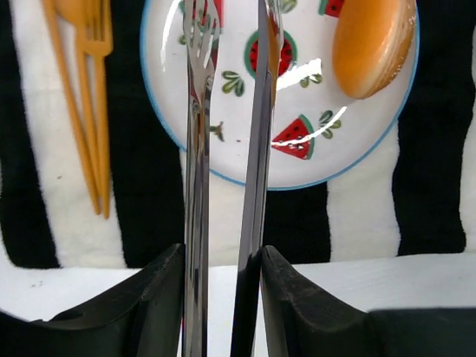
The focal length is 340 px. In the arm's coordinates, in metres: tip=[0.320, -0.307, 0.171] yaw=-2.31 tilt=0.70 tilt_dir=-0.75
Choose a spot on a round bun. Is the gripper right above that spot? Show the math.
Round bun: pixel (374, 30)
Where the gripper would land: (228, 199)
Error right in the image: about 0.093 m
Error up in the image: about 0.116 m
Image right, in the arm's axes = (cos(yaw), sin(yaw)) = (cos(-2.31), sin(-2.31)) = (-0.674, -0.739)
Image up, in the arm's axes = (-sin(yaw), cos(yaw)) = (0.739, -0.674)
Move = error right * image right + error up * image up = 0.093 * (-0.674, -0.739) + 0.116 * (0.739, -0.674) = (0.023, -0.147) m
Target = tip + move = (0.320, -0.307) + (0.023, -0.147) = (0.343, -0.454) m
Length of the move = sqrt(0.023^2 + (-0.147)^2) = 0.149 m
Lined up (within 0.02 m)? 0.149 >= 0.02, so no
